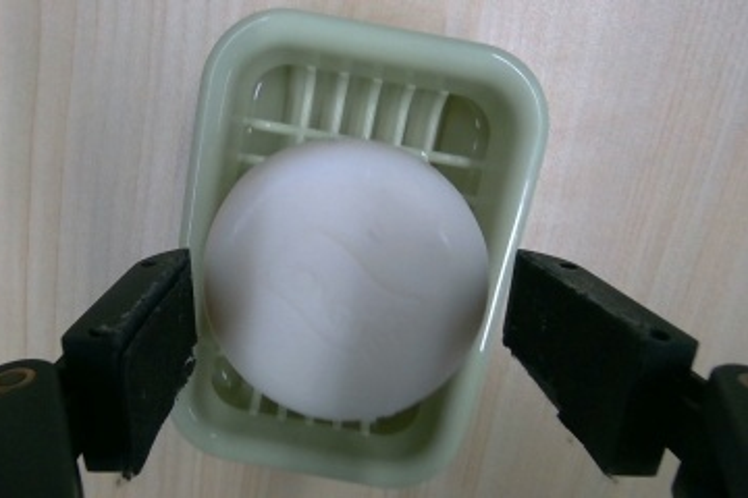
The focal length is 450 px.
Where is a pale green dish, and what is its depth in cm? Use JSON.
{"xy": [316, 77], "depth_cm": 11.8}
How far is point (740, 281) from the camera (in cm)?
14.4
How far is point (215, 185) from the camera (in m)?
0.12
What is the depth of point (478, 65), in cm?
10.5
